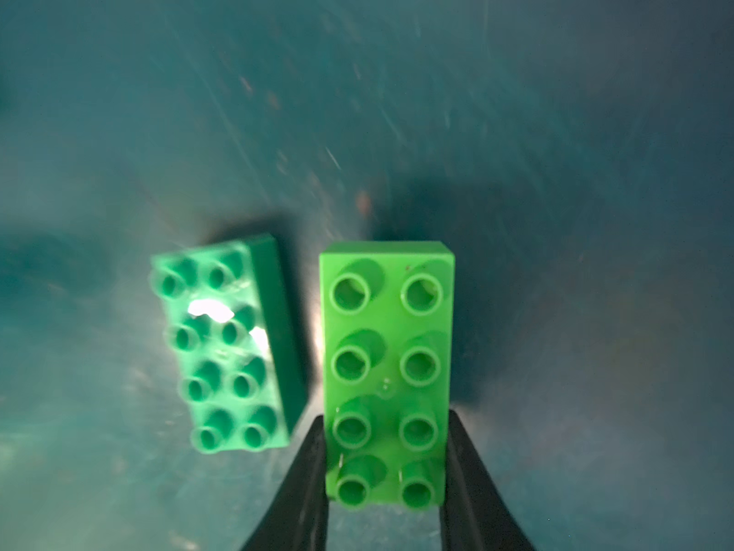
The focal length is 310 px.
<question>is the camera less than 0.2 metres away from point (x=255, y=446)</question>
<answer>Yes</answer>
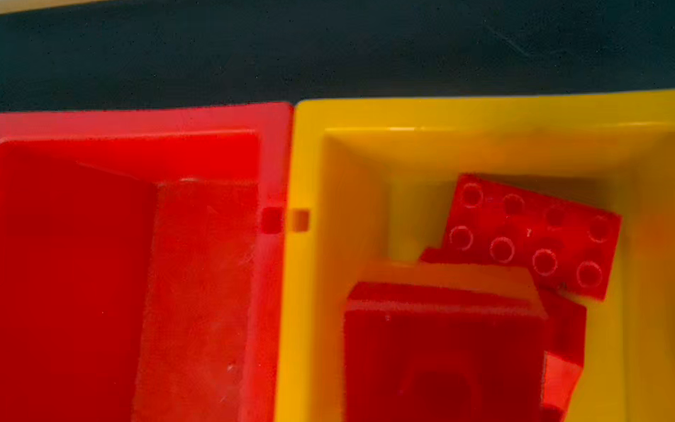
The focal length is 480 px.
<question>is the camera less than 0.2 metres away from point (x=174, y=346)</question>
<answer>No</answer>
